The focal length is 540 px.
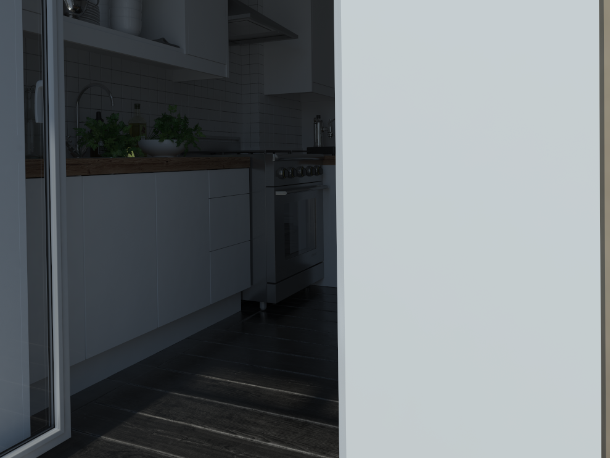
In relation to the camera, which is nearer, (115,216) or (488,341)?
(488,341)

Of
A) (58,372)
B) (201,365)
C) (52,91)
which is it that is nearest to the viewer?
(52,91)

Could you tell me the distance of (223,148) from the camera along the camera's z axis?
3.67 m

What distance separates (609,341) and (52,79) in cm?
158

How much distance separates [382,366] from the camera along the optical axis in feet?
1.49

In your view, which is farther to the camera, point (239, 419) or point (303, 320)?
point (303, 320)

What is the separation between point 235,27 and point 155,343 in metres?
1.93

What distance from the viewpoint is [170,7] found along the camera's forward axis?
8.72 ft

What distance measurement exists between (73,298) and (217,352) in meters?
0.76

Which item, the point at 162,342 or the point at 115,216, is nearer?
the point at 115,216

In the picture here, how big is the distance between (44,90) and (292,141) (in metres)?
8.26

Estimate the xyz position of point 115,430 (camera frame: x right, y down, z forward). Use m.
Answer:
(-0.61, 0.64, 1.84)

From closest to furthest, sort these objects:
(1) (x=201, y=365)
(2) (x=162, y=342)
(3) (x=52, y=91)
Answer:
(3) (x=52, y=91), (1) (x=201, y=365), (2) (x=162, y=342)

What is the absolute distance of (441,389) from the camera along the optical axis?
44 cm

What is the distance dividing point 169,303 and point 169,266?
17 centimetres

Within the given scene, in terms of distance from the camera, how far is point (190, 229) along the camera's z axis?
2579mm

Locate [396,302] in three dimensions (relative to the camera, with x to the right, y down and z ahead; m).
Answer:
(0.07, 0.06, 0.44)

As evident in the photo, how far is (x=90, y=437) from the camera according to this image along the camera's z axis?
5.90ft

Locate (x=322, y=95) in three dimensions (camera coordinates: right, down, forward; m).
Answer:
(0.15, -1.09, 4.37)

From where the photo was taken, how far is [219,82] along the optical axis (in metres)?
3.61

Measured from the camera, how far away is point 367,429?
47cm

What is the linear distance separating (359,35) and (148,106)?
2.77 meters

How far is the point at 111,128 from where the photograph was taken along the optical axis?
2.25 m
